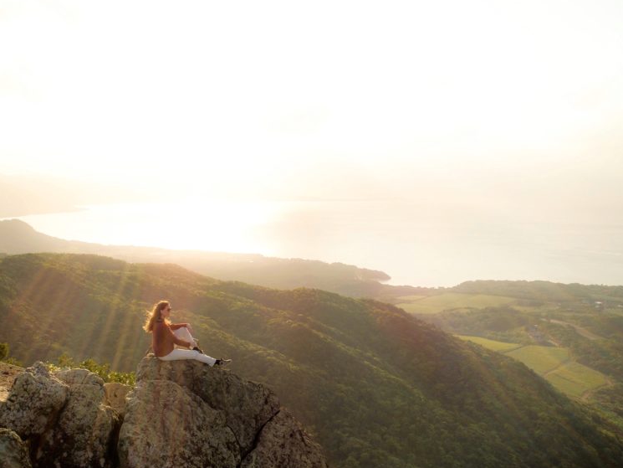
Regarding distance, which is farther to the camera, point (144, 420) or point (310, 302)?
point (310, 302)

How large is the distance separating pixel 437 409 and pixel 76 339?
119ft

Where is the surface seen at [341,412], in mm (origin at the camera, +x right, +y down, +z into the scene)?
(2758, 16597, 36214)

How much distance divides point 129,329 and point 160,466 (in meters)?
36.2

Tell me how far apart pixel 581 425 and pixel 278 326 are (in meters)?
36.7

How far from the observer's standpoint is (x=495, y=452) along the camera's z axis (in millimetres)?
36927

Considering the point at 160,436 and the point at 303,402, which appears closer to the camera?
the point at 160,436

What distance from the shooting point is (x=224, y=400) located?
33.5ft

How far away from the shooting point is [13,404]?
745 centimetres

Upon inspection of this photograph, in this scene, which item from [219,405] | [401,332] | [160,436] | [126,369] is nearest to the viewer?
[160,436]

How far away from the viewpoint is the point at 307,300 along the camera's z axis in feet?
194

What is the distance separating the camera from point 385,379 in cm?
4232

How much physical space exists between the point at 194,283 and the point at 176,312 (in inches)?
525

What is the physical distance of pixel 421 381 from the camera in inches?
1838

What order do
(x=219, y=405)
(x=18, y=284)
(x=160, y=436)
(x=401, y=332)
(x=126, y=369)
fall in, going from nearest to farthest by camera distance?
(x=160, y=436)
(x=219, y=405)
(x=126, y=369)
(x=18, y=284)
(x=401, y=332)

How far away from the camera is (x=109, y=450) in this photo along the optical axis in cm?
803

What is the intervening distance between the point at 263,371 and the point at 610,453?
37.5 meters

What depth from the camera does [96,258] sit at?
59.3 meters

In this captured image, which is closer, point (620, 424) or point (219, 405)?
point (219, 405)

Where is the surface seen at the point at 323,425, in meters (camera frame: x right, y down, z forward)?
(1.02, 17.12, 34.70)

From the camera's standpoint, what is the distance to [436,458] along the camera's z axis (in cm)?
3448

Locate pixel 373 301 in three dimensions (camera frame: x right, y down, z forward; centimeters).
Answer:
(1036, 1174, 6693)

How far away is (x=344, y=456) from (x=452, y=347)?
28.2m
